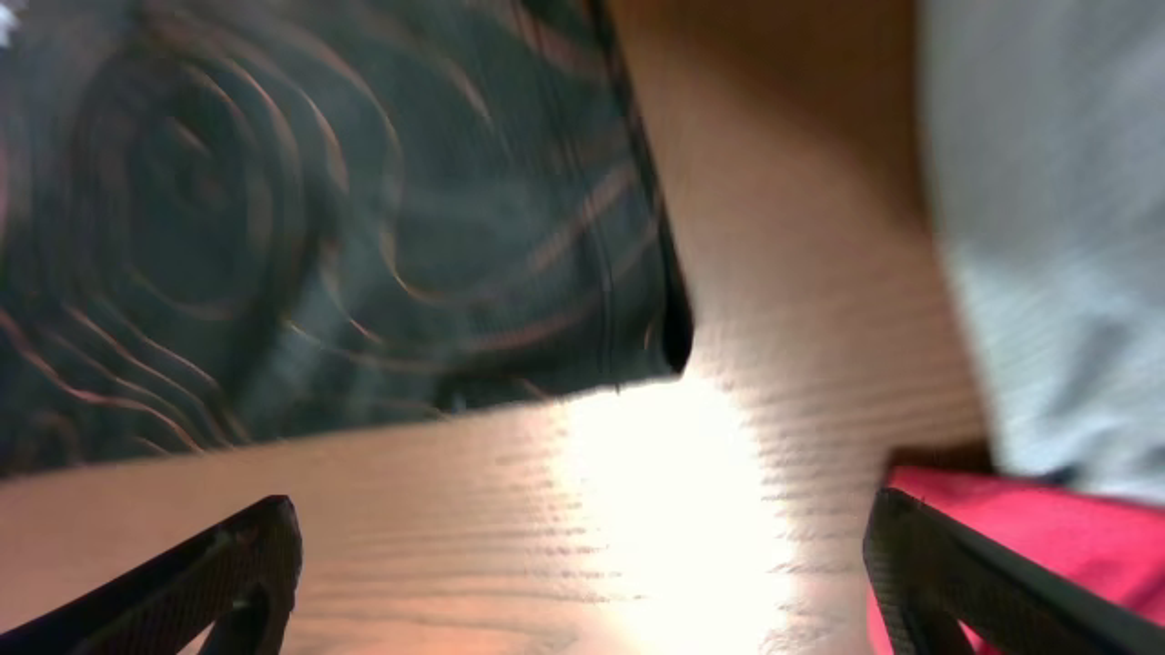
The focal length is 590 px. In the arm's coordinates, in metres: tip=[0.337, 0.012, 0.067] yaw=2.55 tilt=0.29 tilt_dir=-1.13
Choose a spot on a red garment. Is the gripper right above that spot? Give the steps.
Red garment: at (1089, 537)
Going straight down, the gripper lands at: (646, 371)
Error right in the picture ≈ 0.110 m
Error up in the picture ≈ -0.028 m
Picture right, in the arm's axes = (cos(yaw), sin(yaw)) = (cos(2.55), sin(2.55)) = (-0.830, 0.558)
Picture up, in the arm's axes = (-sin(yaw), cos(yaw)) = (-0.558, -0.830)
Move = error right * picture right + error up * picture up = 0.110 * (-0.830, 0.558) + (-0.028) * (-0.558, -0.830) = (-0.076, 0.085) m
New position = tip + move = (0.337, 0.012) + (-0.076, 0.085) = (0.261, 0.097) m
Distance to move = sqrt((-0.076)^2 + 0.085^2) = 0.114 m
Lined up (within 0.02 m)? 0.114 >= 0.02, so no
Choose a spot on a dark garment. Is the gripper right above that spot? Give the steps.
Dark garment: at (337, 239)
Going straight down, the gripper lands at: (646, 371)
Error right in the picture ≈ -0.097 m
Error up in the picture ≈ 0.033 m
Picture right, in the arm's axes = (cos(yaw), sin(yaw)) = (cos(2.55), sin(2.55)) = (-0.830, 0.558)
Picture up, in the arm's axes = (-sin(yaw), cos(yaw)) = (-0.558, -0.830)
Move = error right * picture right + error up * picture up = -0.097 * (-0.830, 0.558) + 0.033 * (-0.558, -0.830) = (0.062, -0.082) m
New position = tip + move = (0.337, 0.012) + (0.062, -0.082) = (0.399, -0.070) m
Distance to move = sqrt(0.062^2 + (-0.082)^2) = 0.103 m
Lined up (within 0.02 m)? 0.103 >= 0.02, so no
